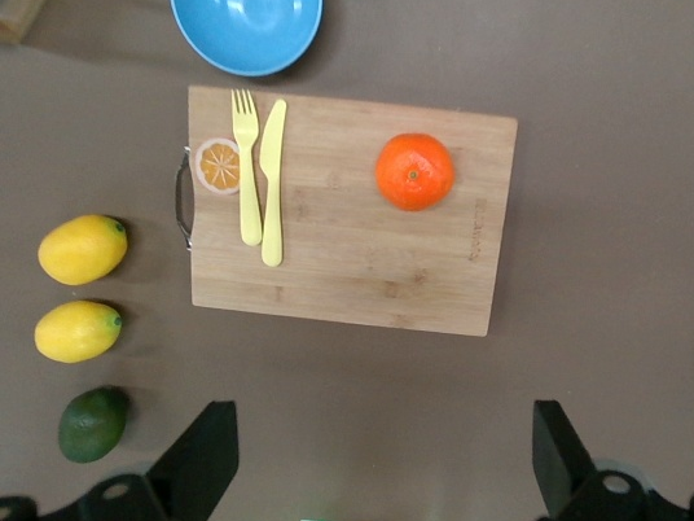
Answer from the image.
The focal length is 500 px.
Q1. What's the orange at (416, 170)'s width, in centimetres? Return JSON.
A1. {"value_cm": 7.2}

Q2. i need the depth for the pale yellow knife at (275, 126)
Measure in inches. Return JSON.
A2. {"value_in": 19.8}

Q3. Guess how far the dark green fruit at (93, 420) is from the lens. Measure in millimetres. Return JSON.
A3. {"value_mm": 553}

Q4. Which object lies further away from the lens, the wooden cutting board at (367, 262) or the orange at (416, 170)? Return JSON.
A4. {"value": "wooden cutting board"}

